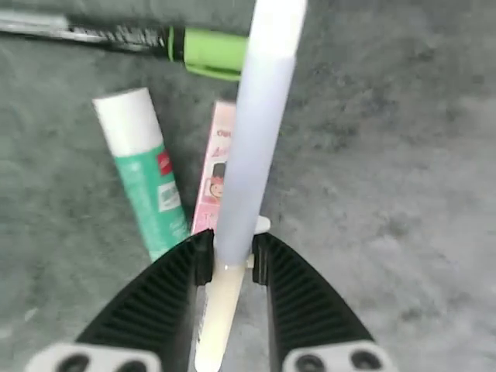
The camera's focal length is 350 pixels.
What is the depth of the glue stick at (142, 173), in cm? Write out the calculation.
Actual span: about 1.9 cm
Endpoints: (122, 180), (170, 164)
Span in the image = sqrt((170 - 122)^2 + (180 - 164)^2) = 51 px
Distance = focal length * actual span / span in the image = 350 * 1.9 / 51 = 13.0 cm
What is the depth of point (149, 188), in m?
0.136
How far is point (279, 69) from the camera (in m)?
0.094
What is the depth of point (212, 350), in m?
0.142
